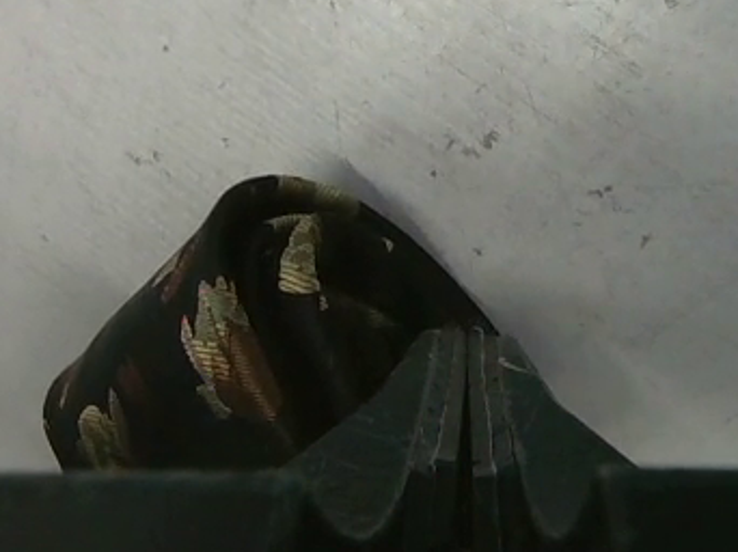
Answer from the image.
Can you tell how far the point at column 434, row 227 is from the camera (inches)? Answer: Roughly 6.8 in.
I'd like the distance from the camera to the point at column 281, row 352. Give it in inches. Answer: Roughly 6.0 in.
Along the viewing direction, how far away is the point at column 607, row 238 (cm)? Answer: Roughly 15.7 cm.
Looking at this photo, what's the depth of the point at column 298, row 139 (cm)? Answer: Roughly 17.7 cm.
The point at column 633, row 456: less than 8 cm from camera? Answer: Nope.
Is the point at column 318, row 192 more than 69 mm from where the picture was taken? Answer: Yep.
